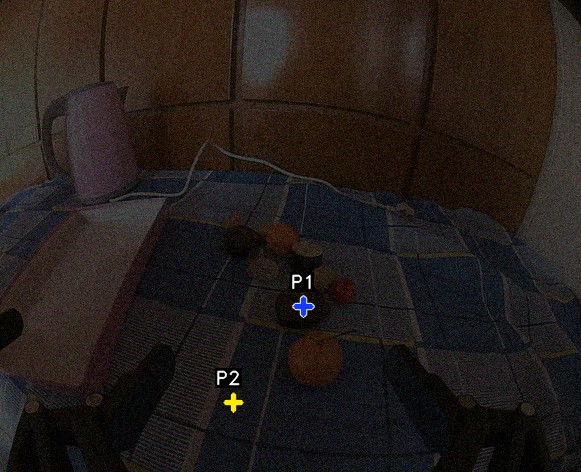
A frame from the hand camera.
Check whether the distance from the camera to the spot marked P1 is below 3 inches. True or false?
false
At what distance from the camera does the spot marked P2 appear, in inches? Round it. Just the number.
6
